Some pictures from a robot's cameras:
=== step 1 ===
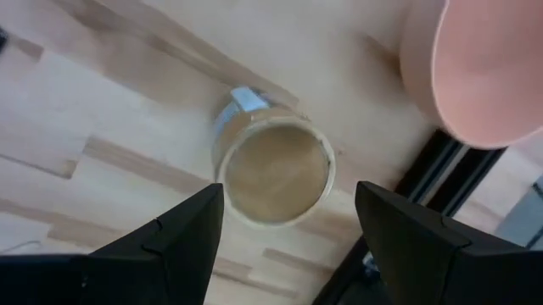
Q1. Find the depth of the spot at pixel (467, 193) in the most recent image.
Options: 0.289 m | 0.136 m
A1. 0.289 m

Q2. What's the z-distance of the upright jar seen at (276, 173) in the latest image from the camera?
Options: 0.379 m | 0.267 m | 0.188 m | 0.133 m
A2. 0.133 m

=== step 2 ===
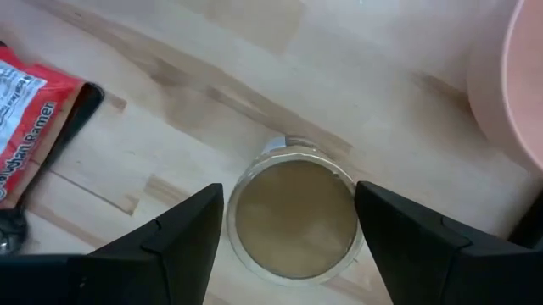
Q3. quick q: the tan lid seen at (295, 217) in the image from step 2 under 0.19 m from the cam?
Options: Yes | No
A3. Yes

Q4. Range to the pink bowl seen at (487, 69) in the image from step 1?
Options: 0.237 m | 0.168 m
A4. 0.237 m

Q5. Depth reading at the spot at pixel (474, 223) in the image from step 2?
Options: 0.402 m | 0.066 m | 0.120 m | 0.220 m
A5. 0.220 m

